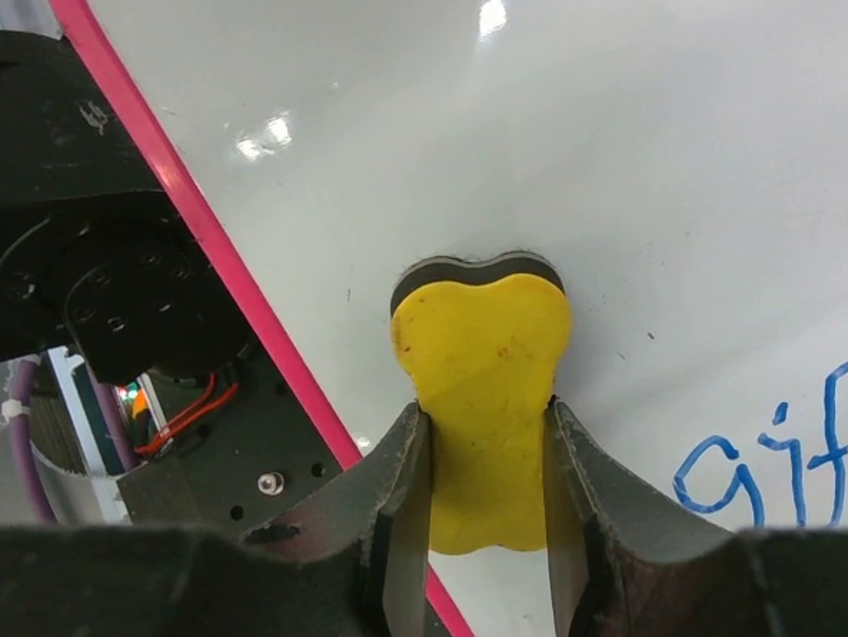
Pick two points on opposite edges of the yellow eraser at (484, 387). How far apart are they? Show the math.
True span ≈ 6.6 cm
Edge pixels: (477, 261), (494, 546)
Span in the image = √((494 - 477)² + (546 - 261)²) = 286 px
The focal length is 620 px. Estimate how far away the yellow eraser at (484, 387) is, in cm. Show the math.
Depth = focal length × true span / span in the image = 620 × 6.6 / 286 = 14.3 cm
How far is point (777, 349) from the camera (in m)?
0.157
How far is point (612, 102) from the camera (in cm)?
13.1
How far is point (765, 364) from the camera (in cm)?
15.9
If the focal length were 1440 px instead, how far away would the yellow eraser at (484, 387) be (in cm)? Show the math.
Depth = focal length × true span / span in the image = 1440 × 6.6 / 286 = 33.2 cm
